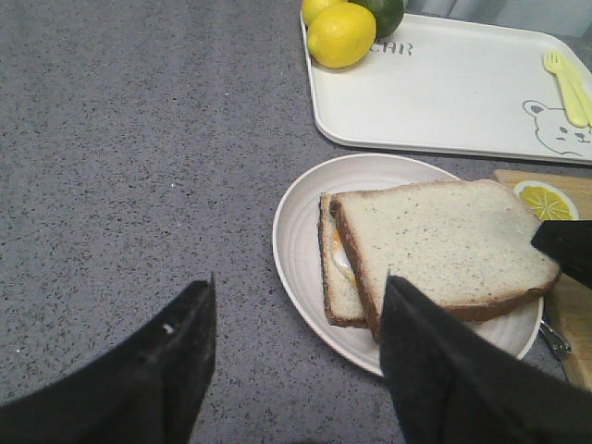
Is it the spot at pixel (287, 372) or the spot at pixel (62, 157) that's farther from the camera? Use a full sentence.
Answer: Of the spot at pixel (287, 372) and the spot at pixel (62, 157), the one with the larger depth is the spot at pixel (62, 157).
Say the depth of the spot at pixel (339, 73). (in m) Round it. Use a full sentence.
Answer: From the look of it, the spot at pixel (339, 73) is 0.51 m from the camera.
Guess how far the spot at pixel (14, 186) is from the lens. (in m) Round it. Use a full sentence.
Answer: The range from the camera to the spot at pixel (14, 186) is 0.34 m.
Could you estimate how far the spot at pixel (450, 87) is from the camera (m)? Round it. Use a full sentence.
Answer: The depth at the spot at pixel (450, 87) is 0.53 m.
Need the closer of the spot at pixel (87, 128) and the spot at pixel (209, 22) to the camera. Use a full sentence.
Answer: Between the spot at pixel (87, 128) and the spot at pixel (209, 22), the one that comes first in depth is the spot at pixel (87, 128).
Let me check the distance from the spot at pixel (62, 157) to the spot at pixel (450, 87). (in m) Round it. Use a full sentence.
Answer: The spot at pixel (62, 157) and the spot at pixel (450, 87) sit about 0.41 m from each other.
